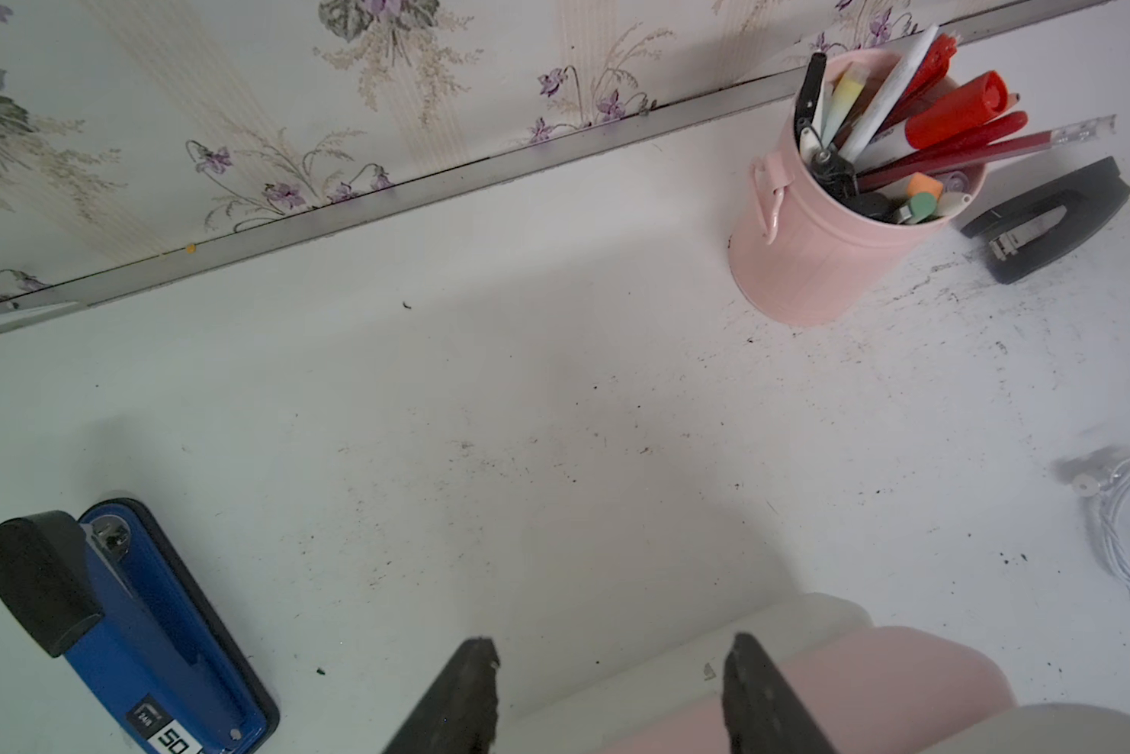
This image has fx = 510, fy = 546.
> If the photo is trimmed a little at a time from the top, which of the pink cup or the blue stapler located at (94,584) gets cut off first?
The pink cup.
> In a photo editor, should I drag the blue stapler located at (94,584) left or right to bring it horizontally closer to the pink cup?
Right.
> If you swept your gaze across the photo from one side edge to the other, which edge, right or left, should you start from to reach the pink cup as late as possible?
Left.
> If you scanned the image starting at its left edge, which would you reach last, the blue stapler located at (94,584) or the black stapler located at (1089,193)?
The black stapler.
